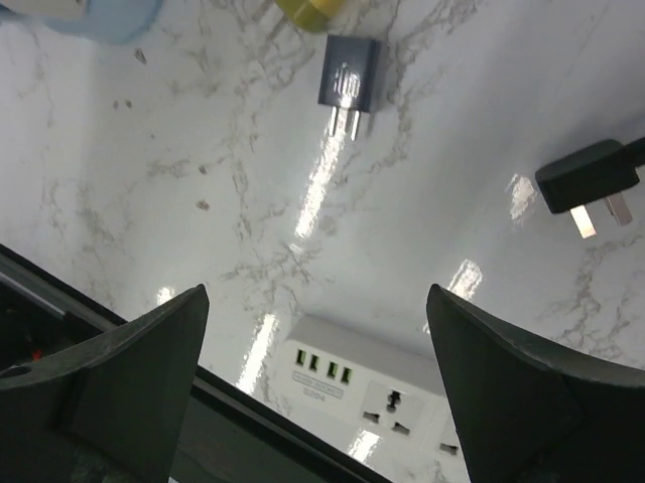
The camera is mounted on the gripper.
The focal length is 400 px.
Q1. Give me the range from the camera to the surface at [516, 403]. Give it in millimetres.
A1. Somewhere near 82 millimetres.

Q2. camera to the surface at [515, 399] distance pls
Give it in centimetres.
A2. 8.2 centimetres from the camera.

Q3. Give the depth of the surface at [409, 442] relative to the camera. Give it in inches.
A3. Roughly 9.7 inches.

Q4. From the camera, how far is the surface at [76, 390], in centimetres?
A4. It's 7.0 centimetres away.

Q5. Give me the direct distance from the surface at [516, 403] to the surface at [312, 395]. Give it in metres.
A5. Looks like 0.196 metres.

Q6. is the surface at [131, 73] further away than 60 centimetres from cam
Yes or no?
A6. No.

